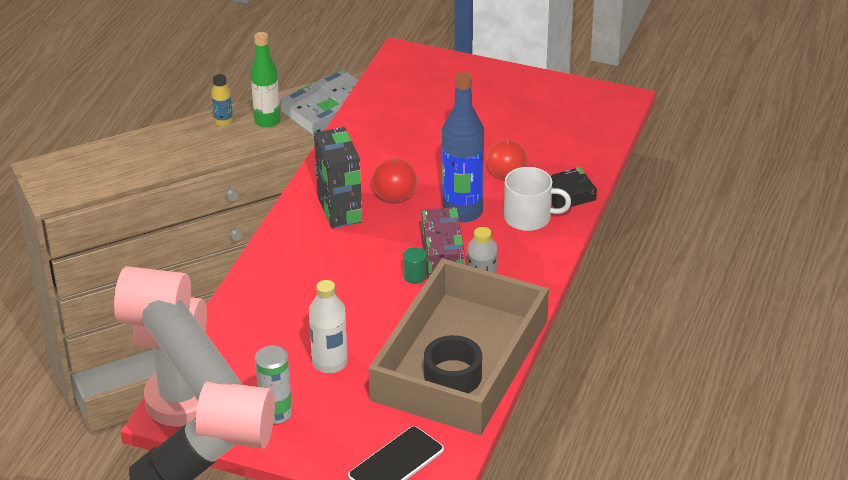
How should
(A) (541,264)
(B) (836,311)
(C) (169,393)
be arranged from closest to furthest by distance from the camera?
(C) (169,393) < (A) (541,264) < (B) (836,311)

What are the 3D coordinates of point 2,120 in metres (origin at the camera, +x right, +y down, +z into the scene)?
(-1.195, -0.339, 5.283)

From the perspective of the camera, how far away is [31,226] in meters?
4.113

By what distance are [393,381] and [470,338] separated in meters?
0.217

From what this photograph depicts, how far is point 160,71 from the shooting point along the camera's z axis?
5461 millimetres

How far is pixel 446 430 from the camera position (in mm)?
3039

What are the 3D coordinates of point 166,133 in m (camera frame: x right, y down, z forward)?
(-0.585, -0.242, 4.236)

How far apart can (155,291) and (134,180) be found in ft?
4.338

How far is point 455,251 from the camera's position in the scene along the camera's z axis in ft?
10.716

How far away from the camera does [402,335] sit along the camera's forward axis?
3.126 m

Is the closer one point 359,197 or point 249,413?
point 249,413

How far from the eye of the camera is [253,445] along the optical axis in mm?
2694

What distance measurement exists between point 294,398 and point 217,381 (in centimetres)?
39.5

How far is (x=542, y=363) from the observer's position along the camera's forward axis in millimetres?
4509

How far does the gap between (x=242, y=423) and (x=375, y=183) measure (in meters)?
0.885

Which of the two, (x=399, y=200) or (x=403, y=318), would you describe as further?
(x=399, y=200)

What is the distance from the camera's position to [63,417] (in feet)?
14.382
